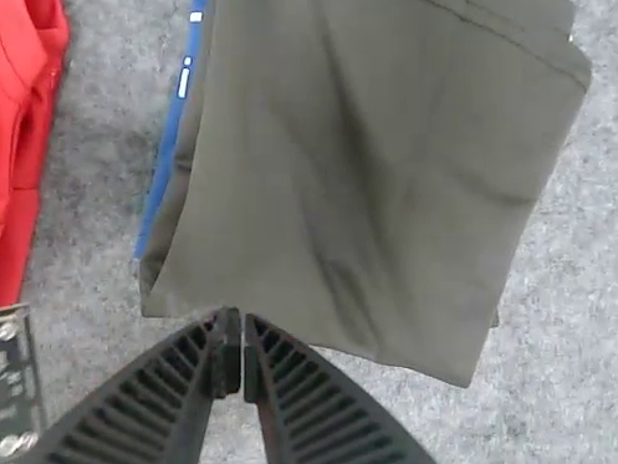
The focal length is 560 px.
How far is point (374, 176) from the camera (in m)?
0.23
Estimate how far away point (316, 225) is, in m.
0.24
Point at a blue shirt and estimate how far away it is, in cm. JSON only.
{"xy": [169, 166], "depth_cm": 24.2}
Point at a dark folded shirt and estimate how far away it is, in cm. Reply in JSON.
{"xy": [368, 148], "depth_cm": 23.1}
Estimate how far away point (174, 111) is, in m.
0.25
